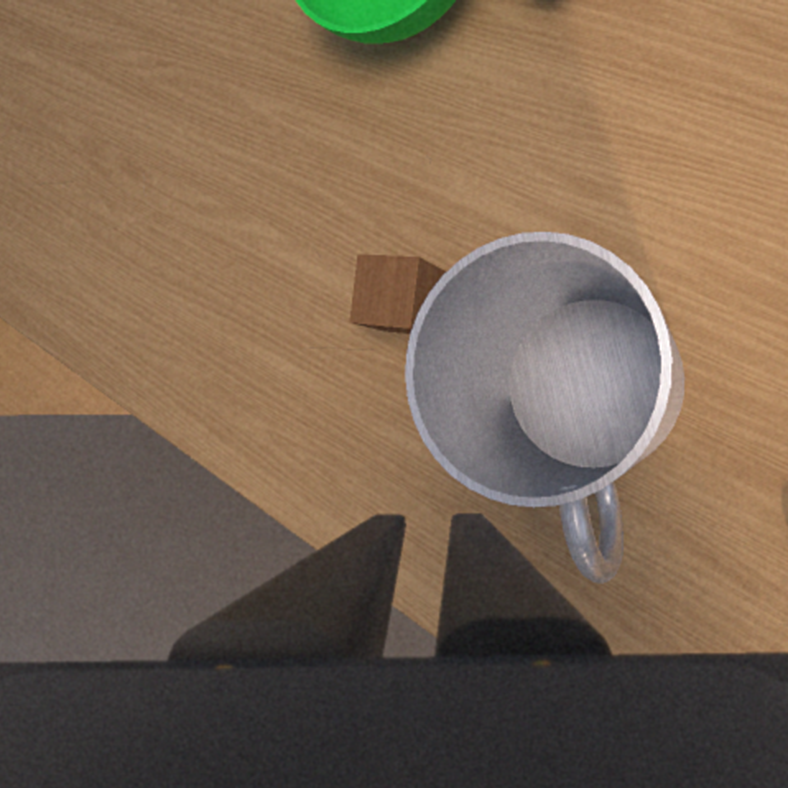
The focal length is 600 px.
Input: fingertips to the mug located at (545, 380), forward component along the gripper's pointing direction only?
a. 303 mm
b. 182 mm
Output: b
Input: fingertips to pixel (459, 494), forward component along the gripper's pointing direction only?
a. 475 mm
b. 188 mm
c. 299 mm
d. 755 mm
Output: b
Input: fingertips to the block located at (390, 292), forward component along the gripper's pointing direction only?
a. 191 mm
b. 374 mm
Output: a
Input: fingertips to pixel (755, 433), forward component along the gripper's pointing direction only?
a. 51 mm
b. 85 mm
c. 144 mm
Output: c
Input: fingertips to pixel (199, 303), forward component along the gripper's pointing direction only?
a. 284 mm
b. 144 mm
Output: a
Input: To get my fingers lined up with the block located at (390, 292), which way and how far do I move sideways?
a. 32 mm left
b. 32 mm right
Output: a
